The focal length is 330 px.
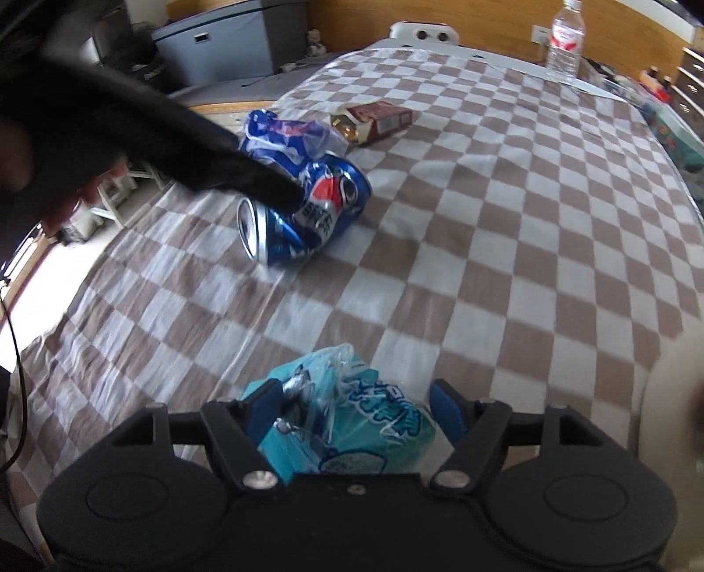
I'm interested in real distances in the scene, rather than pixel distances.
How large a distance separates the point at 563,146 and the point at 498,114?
0.104 m

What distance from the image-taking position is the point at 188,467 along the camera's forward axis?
0.178 feet

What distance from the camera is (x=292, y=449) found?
0.115 m

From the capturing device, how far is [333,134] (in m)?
0.278

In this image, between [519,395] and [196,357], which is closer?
[519,395]

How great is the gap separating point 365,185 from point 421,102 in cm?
26.7

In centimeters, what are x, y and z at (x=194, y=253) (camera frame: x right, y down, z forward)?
(-14.4, -4.6, 26.0)

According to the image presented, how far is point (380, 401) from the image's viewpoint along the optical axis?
116 mm

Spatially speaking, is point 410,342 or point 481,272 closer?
point 410,342

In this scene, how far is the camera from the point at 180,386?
0.195 metres

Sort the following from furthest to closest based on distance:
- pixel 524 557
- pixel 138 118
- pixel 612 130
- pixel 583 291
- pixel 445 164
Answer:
pixel 612 130, pixel 445 164, pixel 583 291, pixel 138 118, pixel 524 557

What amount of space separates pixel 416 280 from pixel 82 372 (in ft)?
0.936

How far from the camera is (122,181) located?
1531 mm

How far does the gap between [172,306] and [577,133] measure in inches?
21.92

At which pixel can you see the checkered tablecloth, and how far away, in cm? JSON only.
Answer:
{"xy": [505, 246], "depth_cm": 24.5}

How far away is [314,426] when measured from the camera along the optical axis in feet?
0.367

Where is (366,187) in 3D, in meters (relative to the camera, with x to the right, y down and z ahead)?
(0.006, -0.090, 0.239)

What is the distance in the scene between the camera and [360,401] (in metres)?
0.115
